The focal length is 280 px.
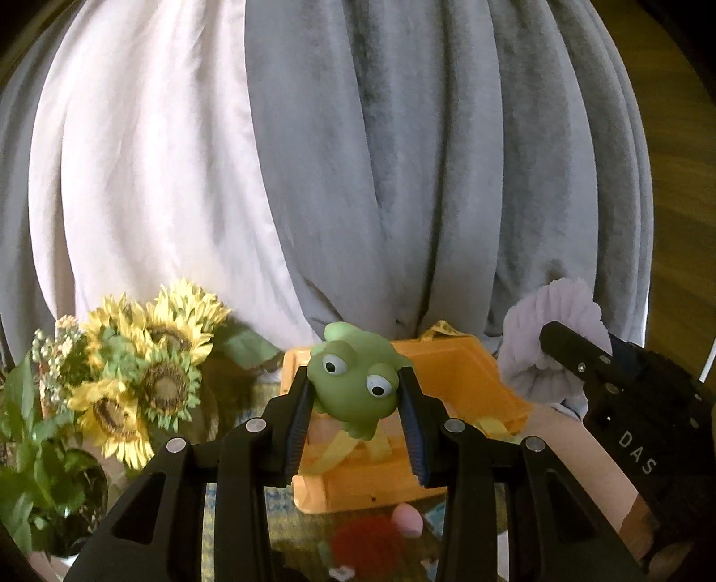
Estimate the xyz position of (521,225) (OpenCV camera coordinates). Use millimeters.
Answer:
(272, -129, 378)

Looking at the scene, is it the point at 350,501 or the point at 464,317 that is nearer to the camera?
the point at 350,501

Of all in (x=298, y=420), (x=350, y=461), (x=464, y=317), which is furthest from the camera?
(x=464, y=317)

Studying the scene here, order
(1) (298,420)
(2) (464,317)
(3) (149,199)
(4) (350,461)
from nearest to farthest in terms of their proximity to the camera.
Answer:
(1) (298,420) → (4) (350,461) → (3) (149,199) → (2) (464,317)

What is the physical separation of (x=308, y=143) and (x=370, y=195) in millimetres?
101

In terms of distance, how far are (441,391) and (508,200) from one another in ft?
1.111

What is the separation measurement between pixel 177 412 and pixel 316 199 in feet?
0.897

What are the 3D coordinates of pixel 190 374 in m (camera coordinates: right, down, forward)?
(-0.144, 0.061, 0.206)

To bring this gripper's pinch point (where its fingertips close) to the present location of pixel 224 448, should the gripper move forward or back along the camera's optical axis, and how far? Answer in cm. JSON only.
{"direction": "back", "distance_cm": 6.7}

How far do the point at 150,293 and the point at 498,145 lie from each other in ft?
1.721

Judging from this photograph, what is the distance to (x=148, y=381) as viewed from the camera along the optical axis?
0.596 ft

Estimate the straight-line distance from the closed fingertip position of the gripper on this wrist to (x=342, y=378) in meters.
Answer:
0.036

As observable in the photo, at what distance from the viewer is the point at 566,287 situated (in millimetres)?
126

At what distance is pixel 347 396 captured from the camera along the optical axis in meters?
0.095

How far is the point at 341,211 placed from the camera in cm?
31.6

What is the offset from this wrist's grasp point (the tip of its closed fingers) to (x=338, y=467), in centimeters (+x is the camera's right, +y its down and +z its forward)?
(-1.6, 12.5, 10.7)

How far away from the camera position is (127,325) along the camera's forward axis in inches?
7.93

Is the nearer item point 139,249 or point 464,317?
point 139,249

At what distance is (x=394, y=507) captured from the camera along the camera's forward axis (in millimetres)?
277

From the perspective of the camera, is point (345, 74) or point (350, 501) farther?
point (350, 501)

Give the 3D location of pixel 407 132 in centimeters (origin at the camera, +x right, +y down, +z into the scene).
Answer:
(6.5, -21.3, 28.9)

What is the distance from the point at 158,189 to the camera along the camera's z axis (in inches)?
10.81

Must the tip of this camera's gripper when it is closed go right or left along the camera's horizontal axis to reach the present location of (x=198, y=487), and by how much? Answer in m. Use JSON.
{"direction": "left", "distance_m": 0.046}

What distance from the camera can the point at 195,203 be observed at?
0.290 m

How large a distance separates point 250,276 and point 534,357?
35.5cm

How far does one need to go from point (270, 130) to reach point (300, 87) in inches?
2.76

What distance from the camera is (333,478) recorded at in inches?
10.04
